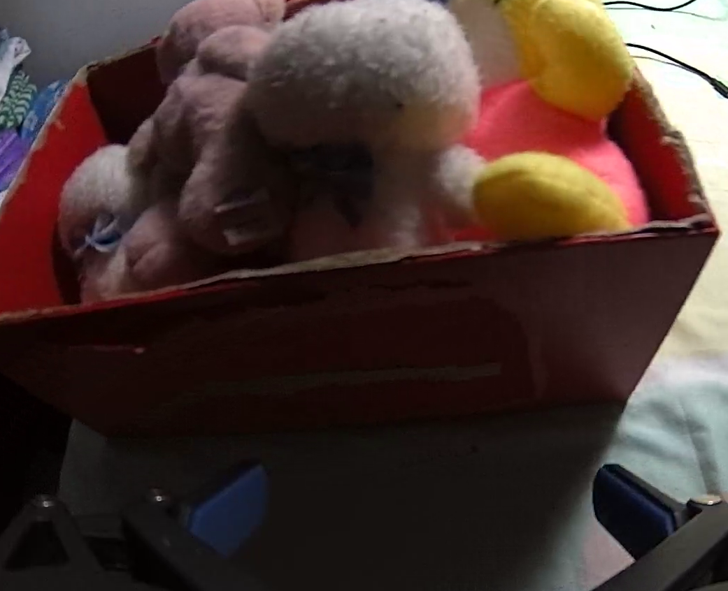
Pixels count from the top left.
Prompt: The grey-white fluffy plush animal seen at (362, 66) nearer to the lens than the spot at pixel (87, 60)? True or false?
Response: True.

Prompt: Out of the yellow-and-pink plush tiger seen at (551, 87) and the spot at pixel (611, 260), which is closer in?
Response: The spot at pixel (611, 260).

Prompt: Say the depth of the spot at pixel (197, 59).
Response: ~209 millimetres.

